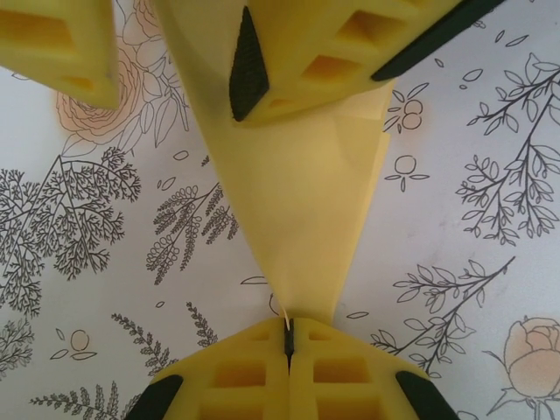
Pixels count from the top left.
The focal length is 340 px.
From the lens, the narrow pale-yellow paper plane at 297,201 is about 9.9 centimeters away.
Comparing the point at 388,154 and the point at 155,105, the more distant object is the point at 155,105.
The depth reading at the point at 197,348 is 10.4 centimeters.
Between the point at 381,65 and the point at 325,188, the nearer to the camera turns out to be the point at 381,65.
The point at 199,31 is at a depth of 11.2 centimeters.
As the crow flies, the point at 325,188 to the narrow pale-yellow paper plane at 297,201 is 0.9 centimeters.
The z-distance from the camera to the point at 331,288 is 9.6 centimeters.
